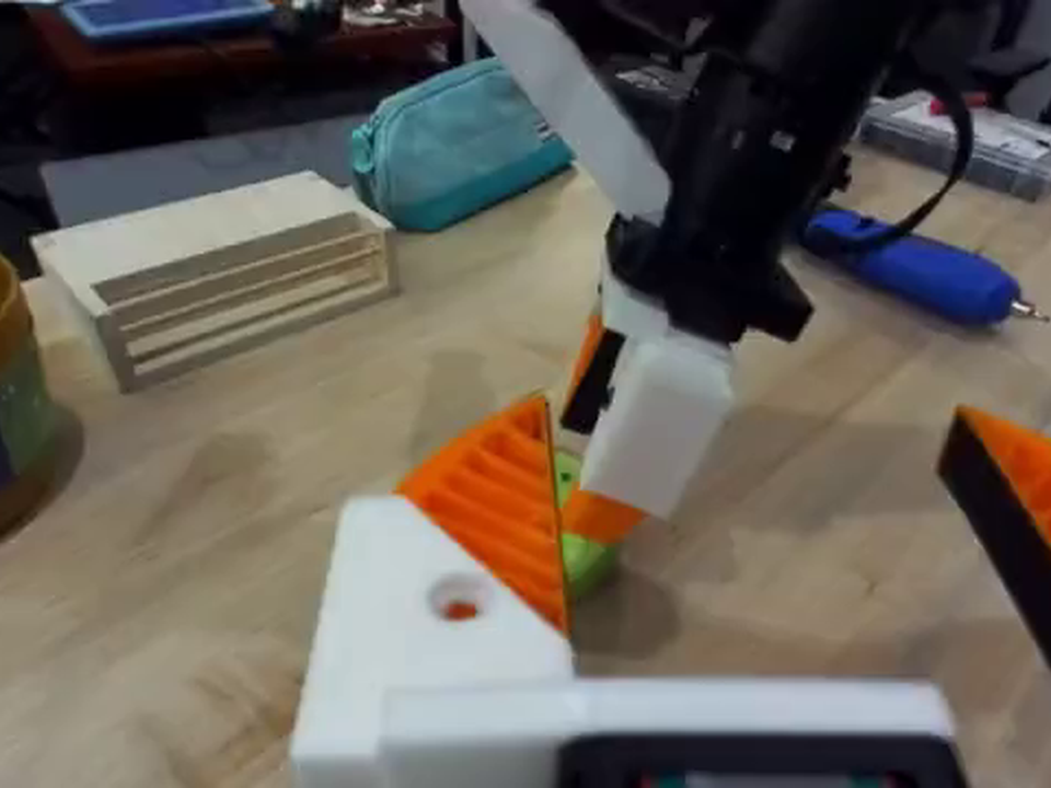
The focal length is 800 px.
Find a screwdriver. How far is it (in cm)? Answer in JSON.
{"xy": [927, 272], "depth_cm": 55.2}
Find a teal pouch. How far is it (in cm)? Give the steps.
Pixel: (456, 145)
Opposite edges: (423, 84), (481, 209)
Apparent span = sqrt((481 - 423)^2 + (209 - 84)^2) = 138 px
True span ≈ 10.3 cm
Distance = focal length * true span / apparent span = 800 * 10.3 / 138 = 59.7 cm
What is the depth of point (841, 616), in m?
0.357
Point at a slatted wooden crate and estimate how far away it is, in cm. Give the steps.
Pixel: (193, 276)
Opposite edges: (81, 315), (370, 211)
Apparent span = sqrt((370 - 81)^2 + (315 - 211)^2) = 307 px
True span ≈ 18.3 cm
Distance = focal length * true span / apparent span = 800 * 18.3 / 307 = 47.7 cm
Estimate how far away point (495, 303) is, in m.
0.550
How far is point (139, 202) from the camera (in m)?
1.216
